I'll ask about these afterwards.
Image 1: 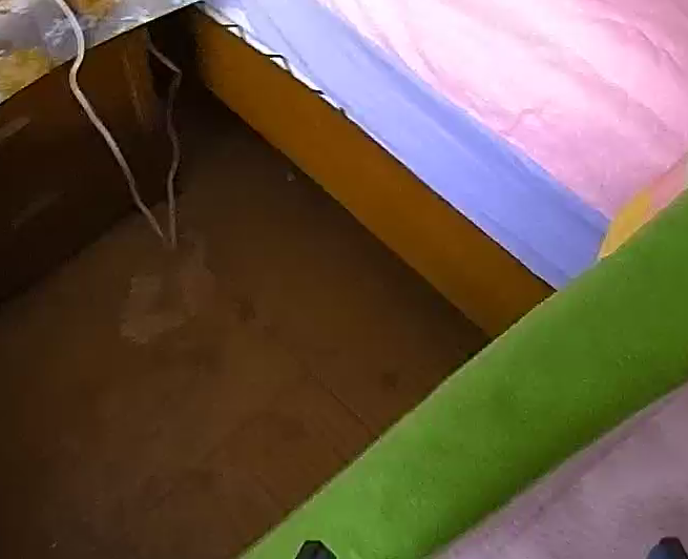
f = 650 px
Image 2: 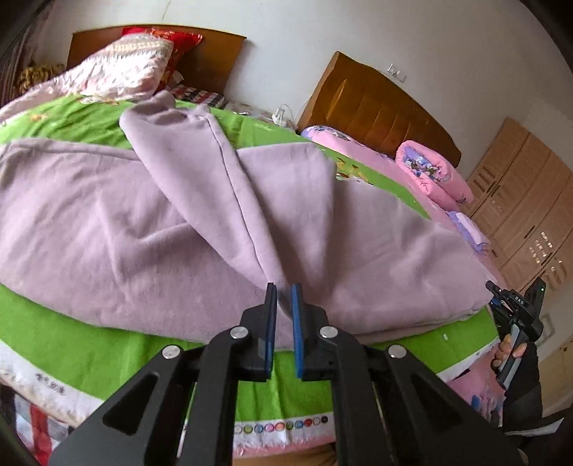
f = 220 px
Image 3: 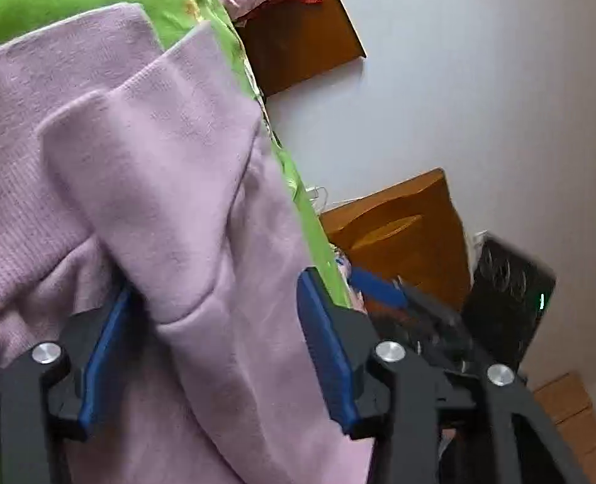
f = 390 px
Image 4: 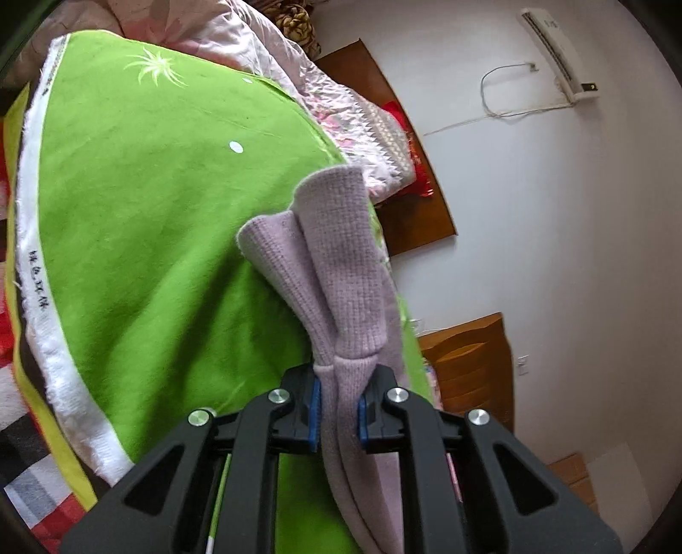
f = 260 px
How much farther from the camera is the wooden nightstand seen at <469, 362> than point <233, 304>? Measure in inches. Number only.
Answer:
58.7
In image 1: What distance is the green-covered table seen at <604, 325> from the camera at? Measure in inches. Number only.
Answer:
7.8
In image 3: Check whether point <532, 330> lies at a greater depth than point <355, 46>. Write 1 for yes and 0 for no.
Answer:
0
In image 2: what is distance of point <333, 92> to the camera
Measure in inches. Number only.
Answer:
51.6
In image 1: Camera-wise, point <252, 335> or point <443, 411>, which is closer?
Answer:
point <443, 411>
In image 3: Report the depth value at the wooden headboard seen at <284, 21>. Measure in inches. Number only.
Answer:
55.1
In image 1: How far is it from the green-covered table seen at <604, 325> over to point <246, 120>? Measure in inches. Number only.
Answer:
32.1
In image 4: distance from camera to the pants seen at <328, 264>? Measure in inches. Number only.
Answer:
3.5
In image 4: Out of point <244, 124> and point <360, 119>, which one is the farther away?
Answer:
point <360, 119>
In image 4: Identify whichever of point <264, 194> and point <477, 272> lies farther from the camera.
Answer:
point <477, 272>
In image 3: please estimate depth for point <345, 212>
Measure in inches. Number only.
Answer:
72.2
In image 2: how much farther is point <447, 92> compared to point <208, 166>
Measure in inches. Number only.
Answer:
45.6
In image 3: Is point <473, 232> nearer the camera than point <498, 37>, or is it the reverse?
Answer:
point <498, 37>
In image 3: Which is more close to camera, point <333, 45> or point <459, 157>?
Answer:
point <333, 45>
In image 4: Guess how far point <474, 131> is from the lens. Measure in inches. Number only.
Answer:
53.8
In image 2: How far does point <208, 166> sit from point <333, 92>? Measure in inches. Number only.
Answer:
59.2
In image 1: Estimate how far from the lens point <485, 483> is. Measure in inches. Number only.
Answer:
6.7
